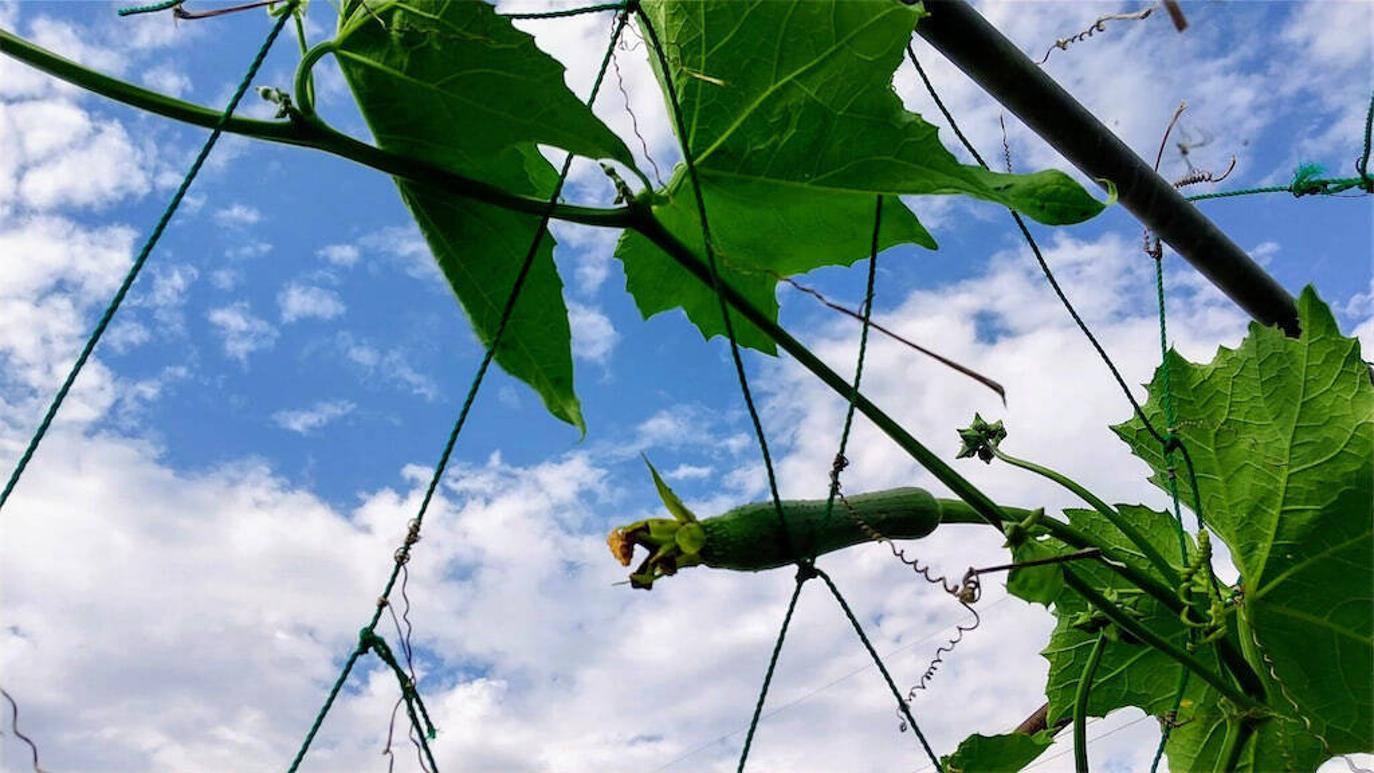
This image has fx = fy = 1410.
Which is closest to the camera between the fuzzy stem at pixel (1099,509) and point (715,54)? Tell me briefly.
Point (715,54).

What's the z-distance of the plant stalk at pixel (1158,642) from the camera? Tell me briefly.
I'd say 52.8 centimetres.

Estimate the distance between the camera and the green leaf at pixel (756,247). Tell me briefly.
Looks like 57.0 centimetres.

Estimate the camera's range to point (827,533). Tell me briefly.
The camera is 49.4 centimetres from point (827,533).

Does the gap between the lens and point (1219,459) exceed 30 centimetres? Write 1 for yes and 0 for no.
1

